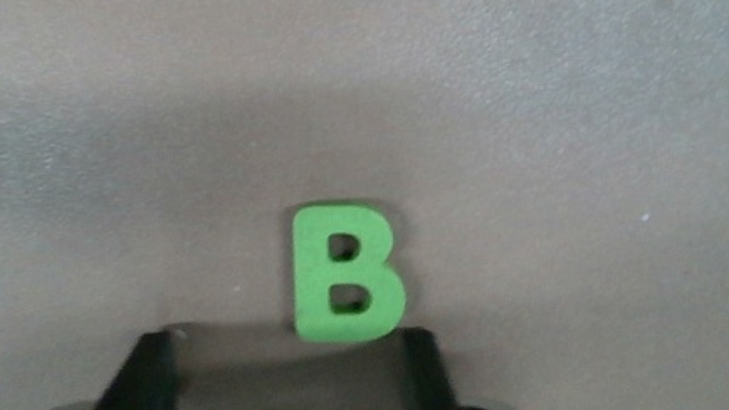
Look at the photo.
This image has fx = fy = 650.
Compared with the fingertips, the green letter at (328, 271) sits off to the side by 0.01 m to the right.
